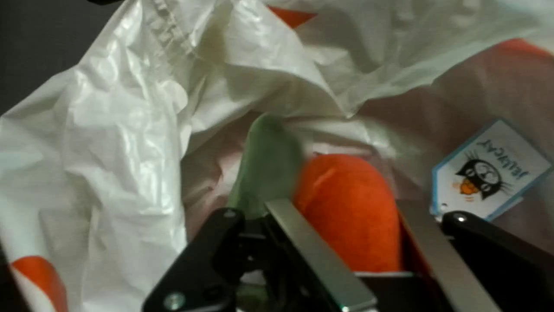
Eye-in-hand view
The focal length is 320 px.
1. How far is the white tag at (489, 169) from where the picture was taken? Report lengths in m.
0.16 m.
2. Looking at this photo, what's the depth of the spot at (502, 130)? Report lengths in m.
0.15 m.
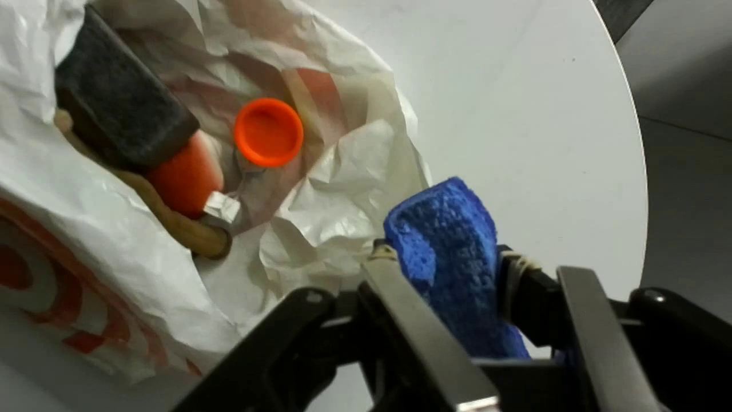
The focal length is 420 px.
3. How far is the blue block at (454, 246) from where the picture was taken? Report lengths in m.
0.15 m.
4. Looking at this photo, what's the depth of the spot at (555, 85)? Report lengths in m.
0.36 m.
